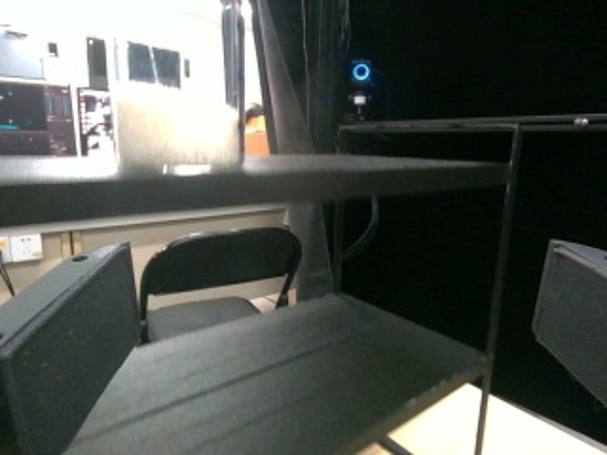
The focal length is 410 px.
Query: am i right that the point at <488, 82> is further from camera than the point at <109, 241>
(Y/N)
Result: N
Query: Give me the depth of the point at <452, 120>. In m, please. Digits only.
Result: 1.23
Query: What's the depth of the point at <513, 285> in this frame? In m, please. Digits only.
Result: 1.25
